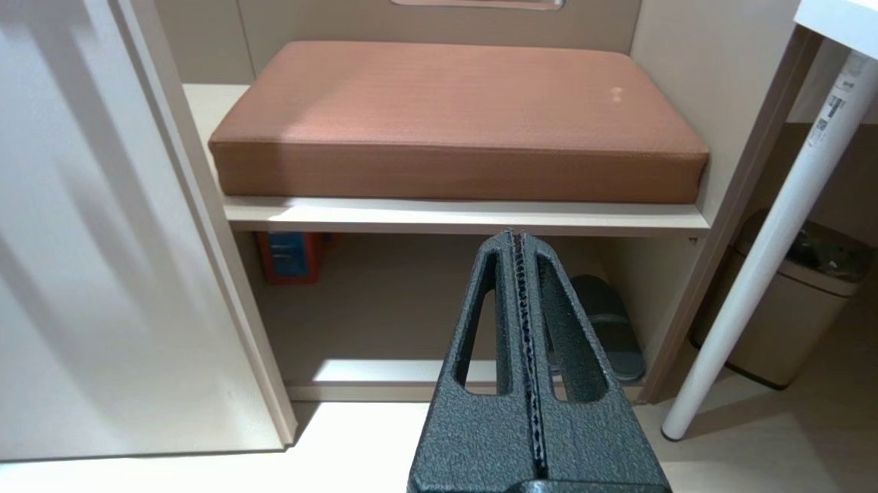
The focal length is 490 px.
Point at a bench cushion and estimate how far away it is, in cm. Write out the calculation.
Location: (458, 114)
Edges: (224, 117), (688, 126)
Size in pixels = sqrt((688 - 224)^2 + (126 - 117)^2) = 464 px
True size: about 68.1 cm
Distance from the camera = focal length * true size / size in pixels = 490 * 68.1 / 464 = 71.9 cm
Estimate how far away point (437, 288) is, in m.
1.115
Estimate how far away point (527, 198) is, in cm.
72.0
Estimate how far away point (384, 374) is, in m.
0.946
